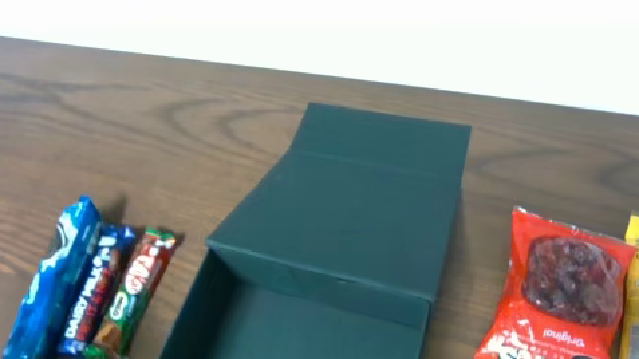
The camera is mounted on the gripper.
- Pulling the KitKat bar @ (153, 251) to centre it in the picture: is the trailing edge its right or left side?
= left
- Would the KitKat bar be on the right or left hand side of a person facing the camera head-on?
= right
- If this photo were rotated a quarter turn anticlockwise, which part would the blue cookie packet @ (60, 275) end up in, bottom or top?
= bottom
